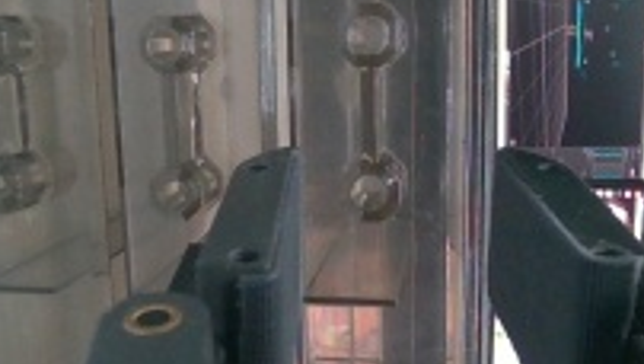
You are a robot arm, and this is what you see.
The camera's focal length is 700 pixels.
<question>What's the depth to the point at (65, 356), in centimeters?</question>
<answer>13.0 cm</answer>
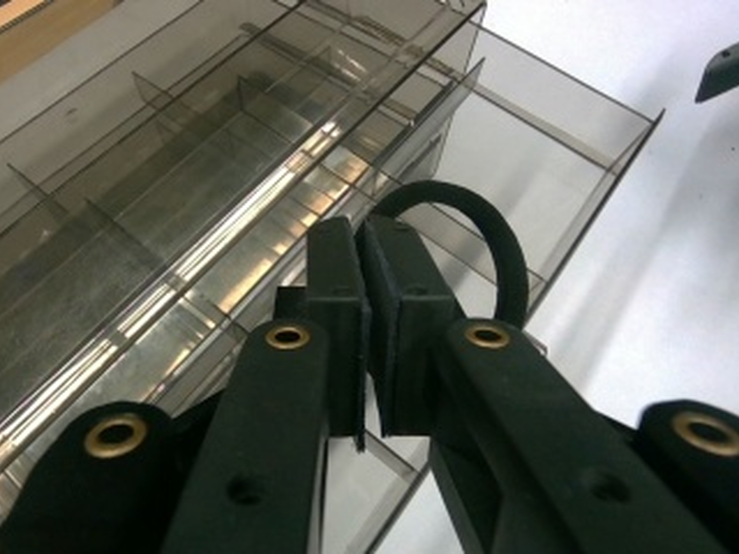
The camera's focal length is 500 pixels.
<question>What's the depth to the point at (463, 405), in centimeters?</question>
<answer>7.2 cm</answer>
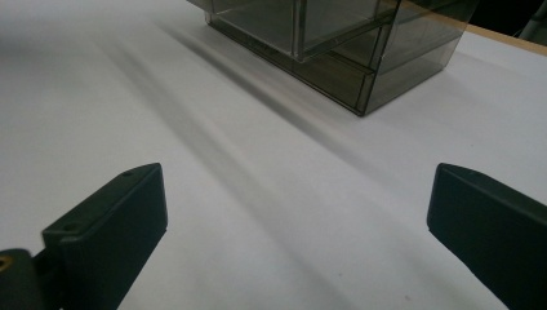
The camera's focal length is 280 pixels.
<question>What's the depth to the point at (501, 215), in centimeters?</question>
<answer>6.6 cm</answer>
